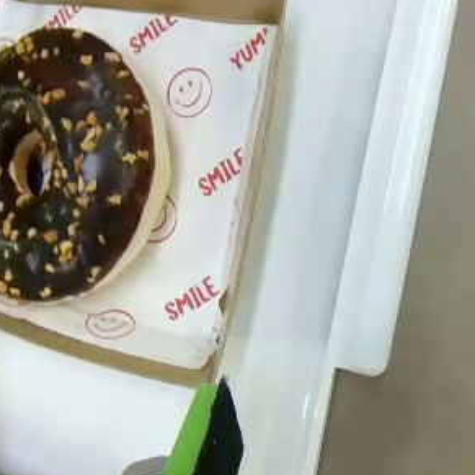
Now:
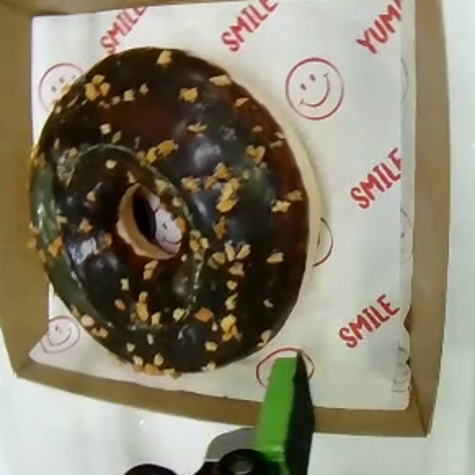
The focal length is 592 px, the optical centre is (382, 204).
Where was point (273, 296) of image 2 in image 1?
[107, 233]
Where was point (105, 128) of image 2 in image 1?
[20, 74]
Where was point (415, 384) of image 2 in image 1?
[221, 358]
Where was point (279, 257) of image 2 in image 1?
[118, 199]
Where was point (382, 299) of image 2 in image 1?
[207, 281]
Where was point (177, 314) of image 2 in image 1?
[30, 232]
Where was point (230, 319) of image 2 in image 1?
[69, 243]
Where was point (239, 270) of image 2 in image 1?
[84, 201]
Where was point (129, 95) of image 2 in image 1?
[45, 53]
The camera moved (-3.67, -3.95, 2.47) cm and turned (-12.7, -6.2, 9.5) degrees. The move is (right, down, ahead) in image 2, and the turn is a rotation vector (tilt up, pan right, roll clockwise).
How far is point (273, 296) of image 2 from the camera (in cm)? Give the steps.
Match in image 1: (107, 233)
Lens distortion: too large to triangulate
Depth ≈ 14.6 cm
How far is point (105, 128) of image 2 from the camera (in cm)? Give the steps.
Match in image 1: (20, 74)
Lens distortion: too large to triangulate
Depth ≈ 14.0 cm
